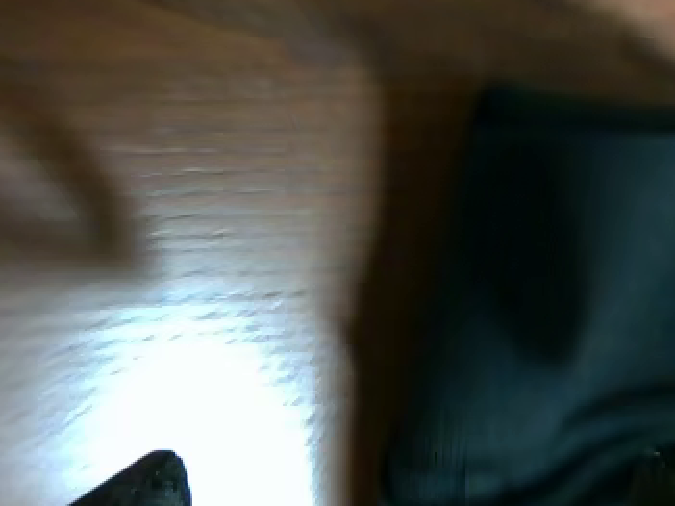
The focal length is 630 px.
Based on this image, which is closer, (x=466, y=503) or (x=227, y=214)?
(x=227, y=214)

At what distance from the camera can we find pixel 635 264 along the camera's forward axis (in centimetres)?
15.0

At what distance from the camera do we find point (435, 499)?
151 mm

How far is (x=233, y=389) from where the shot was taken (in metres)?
0.141

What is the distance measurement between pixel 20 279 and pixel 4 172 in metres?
0.020

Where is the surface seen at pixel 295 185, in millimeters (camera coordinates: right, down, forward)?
(-8, -14, 131)

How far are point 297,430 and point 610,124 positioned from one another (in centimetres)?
10.4

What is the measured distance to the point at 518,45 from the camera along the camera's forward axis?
13.5 cm

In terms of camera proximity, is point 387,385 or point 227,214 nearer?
point 227,214

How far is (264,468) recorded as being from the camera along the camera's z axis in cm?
15.0

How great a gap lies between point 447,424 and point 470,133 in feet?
0.223

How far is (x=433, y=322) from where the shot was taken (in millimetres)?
145

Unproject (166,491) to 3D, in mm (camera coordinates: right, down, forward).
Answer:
(-25, 36, 97)

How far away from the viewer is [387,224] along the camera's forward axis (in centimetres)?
14.0

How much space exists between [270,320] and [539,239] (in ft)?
0.209

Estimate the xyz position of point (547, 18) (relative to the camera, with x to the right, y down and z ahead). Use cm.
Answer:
(4.7, -5.3, 13.5)

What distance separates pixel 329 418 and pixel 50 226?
7.4cm

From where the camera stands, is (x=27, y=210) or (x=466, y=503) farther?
(x=466, y=503)

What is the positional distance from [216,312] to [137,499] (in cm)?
5.2

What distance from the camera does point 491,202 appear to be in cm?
13.8

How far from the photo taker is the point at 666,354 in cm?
16.4
